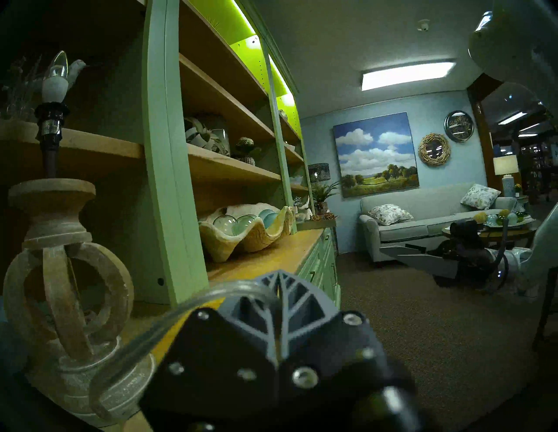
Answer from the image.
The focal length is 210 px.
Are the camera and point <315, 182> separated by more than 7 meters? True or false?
false
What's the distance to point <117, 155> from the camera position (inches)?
12.6 inches
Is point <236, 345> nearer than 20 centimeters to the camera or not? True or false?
true
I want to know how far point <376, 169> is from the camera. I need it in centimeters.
321.1 centimeters
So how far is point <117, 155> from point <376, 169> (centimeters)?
346.4 centimeters
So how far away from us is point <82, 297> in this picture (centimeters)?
39.9 centimeters
